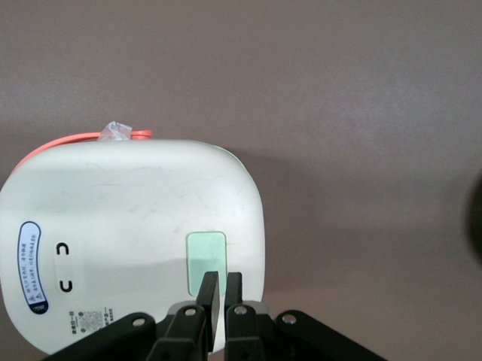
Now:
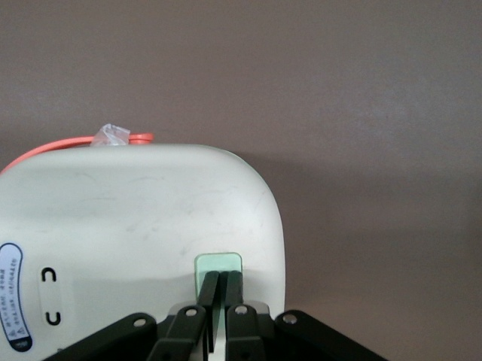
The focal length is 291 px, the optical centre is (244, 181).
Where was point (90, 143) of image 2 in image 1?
[97, 138]
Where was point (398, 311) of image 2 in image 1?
[377, 297]
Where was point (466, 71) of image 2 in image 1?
[440, 75]
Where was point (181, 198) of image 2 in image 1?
[175, 184]
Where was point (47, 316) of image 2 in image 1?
[60, 284]
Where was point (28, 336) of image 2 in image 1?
[45, 301]
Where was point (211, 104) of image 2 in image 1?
[205, 103]
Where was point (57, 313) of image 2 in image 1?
[69, 281]
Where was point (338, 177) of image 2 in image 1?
[322, 172]
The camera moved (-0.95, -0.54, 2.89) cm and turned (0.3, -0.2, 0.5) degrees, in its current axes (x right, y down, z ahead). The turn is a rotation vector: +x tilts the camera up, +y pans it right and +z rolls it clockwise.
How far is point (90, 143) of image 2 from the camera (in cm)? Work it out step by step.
In image 1: (97, 138)
Lens distortion: small
Corrected for the turn = (97, 138) rotated by (-0.3, 0.2, -0.5) degrees = (98, 141)
Parallax in x = 98 - 90 = 8 px, too small to triangulate
Estimated depth ≈ 18.5 cm
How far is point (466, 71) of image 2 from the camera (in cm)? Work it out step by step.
In image 1: (440, 75)
Lens distortion: small
Corrected for the turn = (440, 75) rotated by (-0.3, 0.2, -0.5) degrees = (440, 75)
Parallax in x = 440 - 466 = -26 px
Pixels from centre = 440 - 244 = 196 px
Depth = (focal length * move right - pixels from centre * move ahead) / parallax = (291 * (-0.95) - 196 * 2.89) / (-26) = (-276.45 - 566.44) / (-26) = -842.89 / (-26) = 32.4 cm
